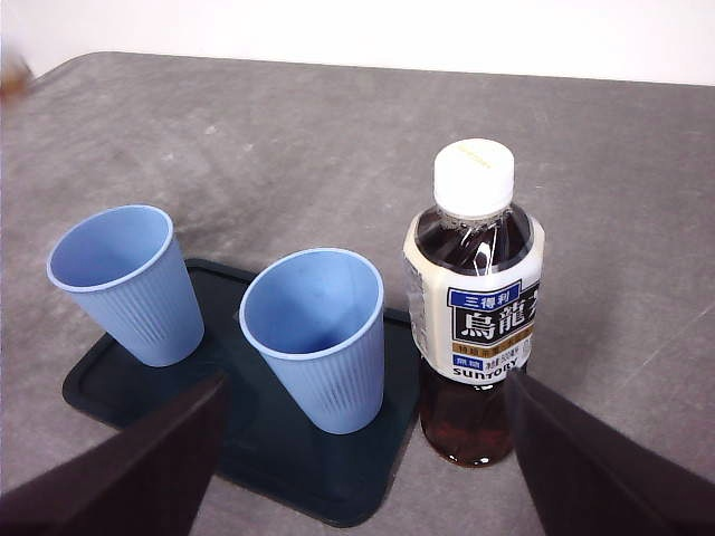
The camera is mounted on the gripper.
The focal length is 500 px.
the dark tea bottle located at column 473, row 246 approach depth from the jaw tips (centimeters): 9
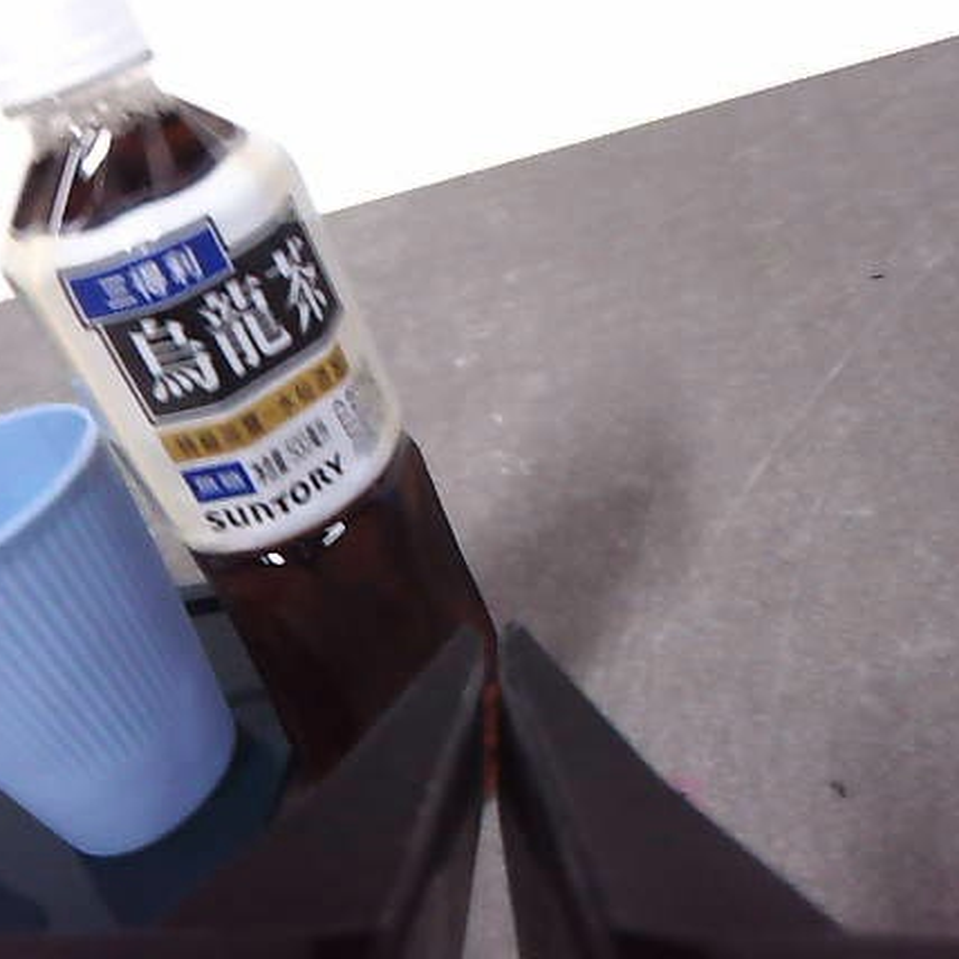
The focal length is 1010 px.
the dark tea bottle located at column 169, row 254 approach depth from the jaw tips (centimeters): 9
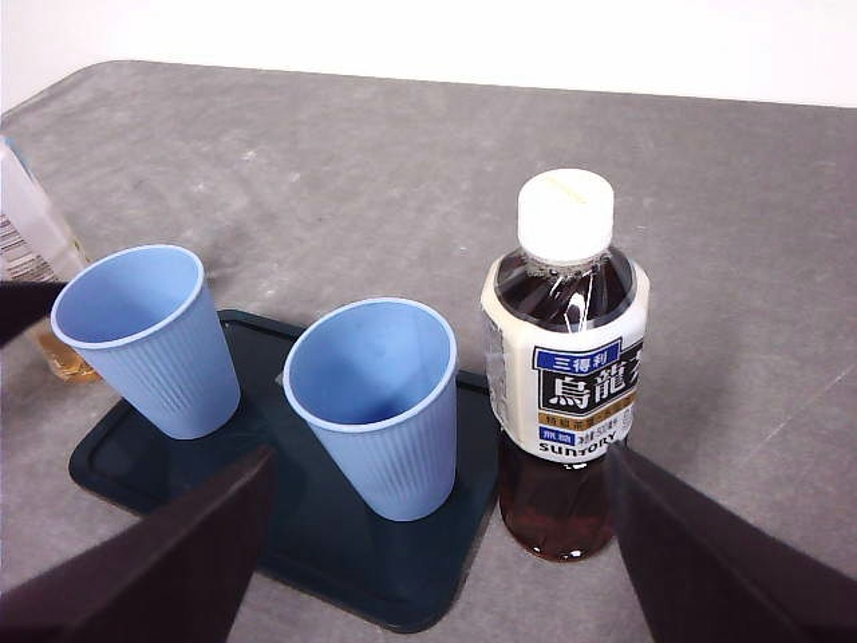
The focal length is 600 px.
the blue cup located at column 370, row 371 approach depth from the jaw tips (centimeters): 20
